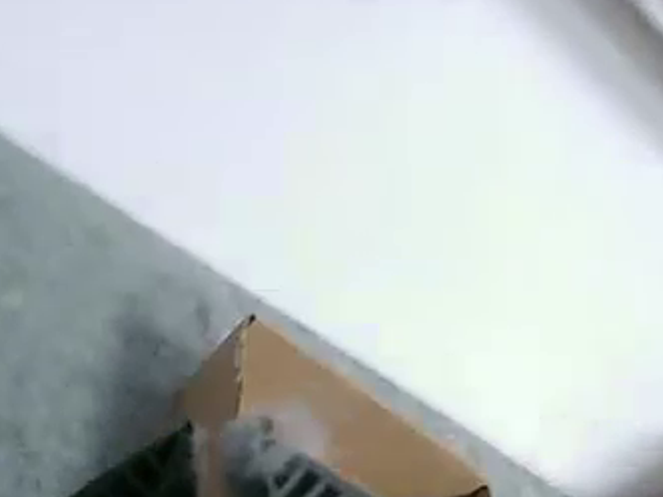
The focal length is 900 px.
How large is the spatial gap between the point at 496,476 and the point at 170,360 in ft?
0.892

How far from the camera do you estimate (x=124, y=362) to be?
0.390 meters

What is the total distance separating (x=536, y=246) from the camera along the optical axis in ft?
1.746

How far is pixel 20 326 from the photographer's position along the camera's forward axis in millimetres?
357

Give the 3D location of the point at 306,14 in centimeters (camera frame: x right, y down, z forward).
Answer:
(-1.2, -11.0, 43.8)

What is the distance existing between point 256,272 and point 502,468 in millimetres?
226

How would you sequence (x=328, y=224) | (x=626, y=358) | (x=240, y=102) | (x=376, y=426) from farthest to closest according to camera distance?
(x=626, y=358)
(x=328, y=224)
(x=240, y=102)
(x=376, y=426)

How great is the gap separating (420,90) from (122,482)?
376 millimetres

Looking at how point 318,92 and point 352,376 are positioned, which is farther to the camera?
point 352,376

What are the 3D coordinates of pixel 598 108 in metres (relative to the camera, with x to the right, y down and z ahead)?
(0.136, -0.071, 0.486)

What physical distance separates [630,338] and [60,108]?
1.216 ft

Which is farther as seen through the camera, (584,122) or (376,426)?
(584,122)

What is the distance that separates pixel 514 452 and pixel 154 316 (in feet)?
1.011

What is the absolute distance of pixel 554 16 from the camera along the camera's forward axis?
1.493 ft

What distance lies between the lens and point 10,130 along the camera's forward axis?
45.2 centimetres

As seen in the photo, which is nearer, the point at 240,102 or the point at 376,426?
the point at 376,426

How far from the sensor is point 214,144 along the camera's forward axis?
0.471m

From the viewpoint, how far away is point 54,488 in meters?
0.307

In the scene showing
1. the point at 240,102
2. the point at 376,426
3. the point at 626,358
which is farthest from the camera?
the point at 626,358

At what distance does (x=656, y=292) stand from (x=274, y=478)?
0.488 meters

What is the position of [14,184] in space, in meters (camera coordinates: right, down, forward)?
(-0.153, -0.031, 0.427)

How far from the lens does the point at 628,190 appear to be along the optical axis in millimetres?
518

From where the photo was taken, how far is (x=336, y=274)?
1.728 feet
